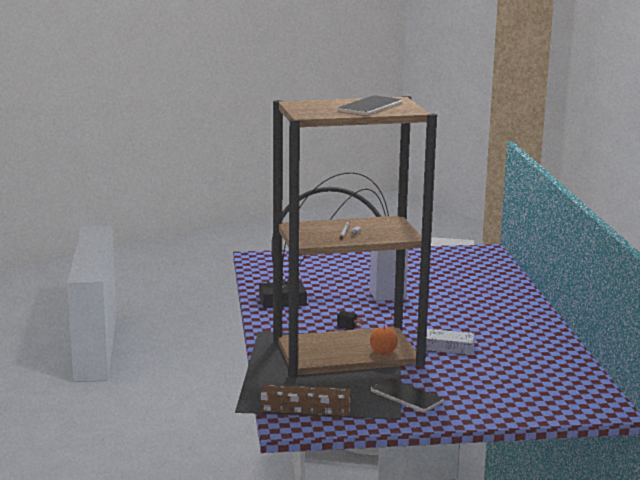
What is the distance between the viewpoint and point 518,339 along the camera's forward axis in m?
2.698

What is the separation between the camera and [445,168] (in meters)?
6.314

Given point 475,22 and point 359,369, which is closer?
point 359,369

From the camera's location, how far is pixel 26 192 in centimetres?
532.8

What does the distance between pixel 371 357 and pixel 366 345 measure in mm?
65

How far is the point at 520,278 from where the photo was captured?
3.083 meters

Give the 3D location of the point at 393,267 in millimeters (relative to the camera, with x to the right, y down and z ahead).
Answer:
(188, 70, 2891)

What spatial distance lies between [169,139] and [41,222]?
2.515ft

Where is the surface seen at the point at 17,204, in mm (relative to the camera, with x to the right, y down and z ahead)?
(-1420, -167, 5318)

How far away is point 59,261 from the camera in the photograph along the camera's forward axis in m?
5.478

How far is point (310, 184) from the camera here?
247.98 inches

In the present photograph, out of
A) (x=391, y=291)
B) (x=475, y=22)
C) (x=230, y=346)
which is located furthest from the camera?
(x=475, y=22)

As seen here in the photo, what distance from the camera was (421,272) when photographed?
2.474m

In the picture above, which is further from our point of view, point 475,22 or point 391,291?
point 475,22

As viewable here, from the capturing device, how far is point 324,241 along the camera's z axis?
8.020 ft

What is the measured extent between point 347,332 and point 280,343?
0.167 meters

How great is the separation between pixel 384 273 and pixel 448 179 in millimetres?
3487
